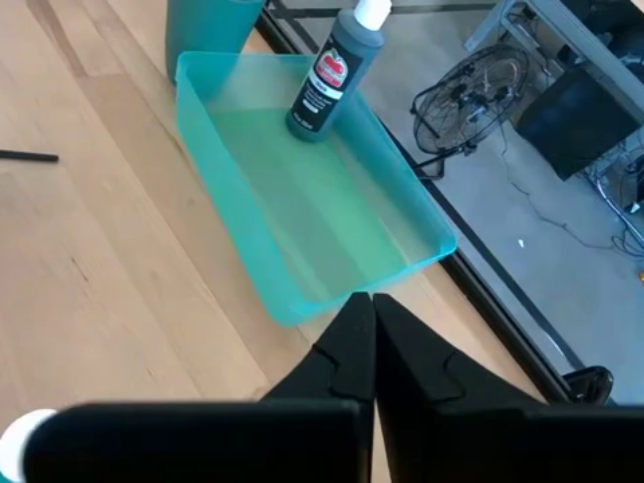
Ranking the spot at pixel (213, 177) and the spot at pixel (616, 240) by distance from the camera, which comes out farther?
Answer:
the spot at pixel (616, 240)
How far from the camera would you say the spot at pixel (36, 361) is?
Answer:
28 cm
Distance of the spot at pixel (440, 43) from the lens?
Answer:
276 cm
